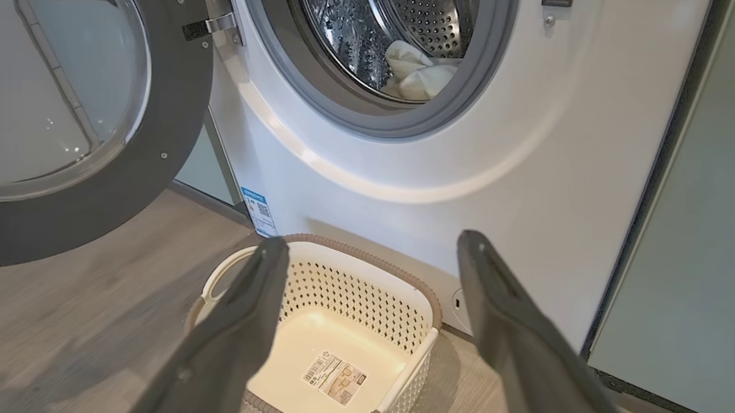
Of the spot at (x=566, y=37) and the clothes at (x=417, y=73), which sits deeper in the scene? clothes at (x=417, y=73)
Which one is farther, camera-wise: the spot at (x=608, y=35) or the spot at (x=620, y=184)? spot at (x=620, y=184)
Find the depth of the spot at (x=394, y=369). Report lengths in cm. Number only. 58.5
Tell me if the spot at (x=548, y=264) is nearer to the camera than 20cm. No.
Now find how far the clothes at (x=417, y=73) is from the spot at (x=620, y=184). Report lengths in cm. Number only. 31.6
How far does the spot at (x=642, y=2) lie from the point of view of this shot, in cm? Number only. 24.9
Distance between the spot at (x=394, y=369) and the spot at (x=511, y=73) please
Report lengths in cm. Number only. 42.6
